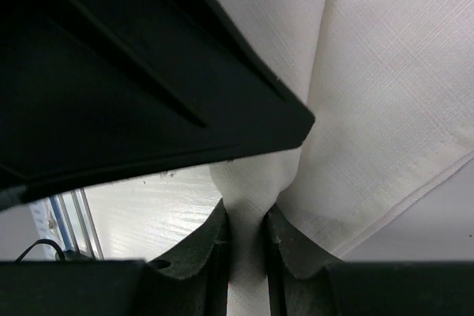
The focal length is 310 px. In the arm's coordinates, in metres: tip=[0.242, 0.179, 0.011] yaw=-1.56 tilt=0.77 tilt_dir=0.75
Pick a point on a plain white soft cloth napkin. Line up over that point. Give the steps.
Plain white soft cloth napkin: pixel (393, 58)
Going straight down, the gripper lands at: (256, 202)
Error right in the picture ~ 0.056 m
Error up in the picture ~ 0.068 m
Picture right, in the arm's axes = (cos(yaw), sin(yaw)) = (cos(-1.56), sin(-1.56)) = (0.011, -1.000)
Picture up, in the arm's axes = (-sin(yaw), cos(yaw)) = (1.000, 0.011)
Move = error right * picture right + error up * picture up = 0.056 * (0.011, -1.000) + 0.068 * (1.000, 0.011) = (0.069, -0.055) m
New position = tip + move = (0.242, 0.179) + (0.069, -0.055) = (0.311, 0.124) m
Distance to move = sqrt(0.069**2 + (-0.055)**2) = 0.088 m
Lined up before moving (within 0.02 m)? 0.088 >= 0.02, so no
